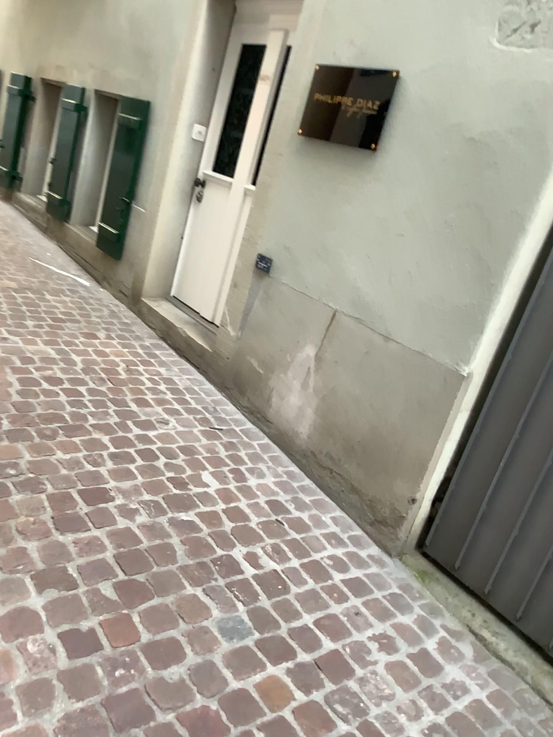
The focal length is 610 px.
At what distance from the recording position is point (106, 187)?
4.13 meters

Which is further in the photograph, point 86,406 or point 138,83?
point 138,83

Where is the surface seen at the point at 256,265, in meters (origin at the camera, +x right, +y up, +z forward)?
(-0.10, 0.47, 3.02)

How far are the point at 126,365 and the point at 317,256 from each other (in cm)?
119

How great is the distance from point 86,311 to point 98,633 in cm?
256

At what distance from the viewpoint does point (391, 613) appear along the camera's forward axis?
78.6 inches

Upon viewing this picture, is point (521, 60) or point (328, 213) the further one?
point (328, 213)

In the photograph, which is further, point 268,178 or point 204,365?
point 204,365

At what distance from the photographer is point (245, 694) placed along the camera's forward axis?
152cm

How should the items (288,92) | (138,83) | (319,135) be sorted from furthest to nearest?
(138,83) → (288,92) → (319,135)

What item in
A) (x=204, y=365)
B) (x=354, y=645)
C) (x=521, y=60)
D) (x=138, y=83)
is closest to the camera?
(x=354, y=645)

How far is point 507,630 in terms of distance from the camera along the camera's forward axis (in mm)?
2049

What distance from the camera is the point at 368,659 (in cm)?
178

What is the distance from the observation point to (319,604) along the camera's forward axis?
1.94 metres

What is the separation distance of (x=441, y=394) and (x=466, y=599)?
729mm

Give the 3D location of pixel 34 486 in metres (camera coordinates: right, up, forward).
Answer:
(-0.80, -0.42, 2.03)

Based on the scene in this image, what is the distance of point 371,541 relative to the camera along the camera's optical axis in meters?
2.37

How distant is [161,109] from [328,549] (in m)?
2.94

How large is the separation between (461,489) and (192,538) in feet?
3.24

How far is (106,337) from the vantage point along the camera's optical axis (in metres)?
3.49

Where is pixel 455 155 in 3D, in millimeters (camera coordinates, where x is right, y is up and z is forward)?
(637, 728, 2168)

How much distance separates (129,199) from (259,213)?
1508mm

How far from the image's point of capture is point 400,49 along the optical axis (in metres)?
2.39
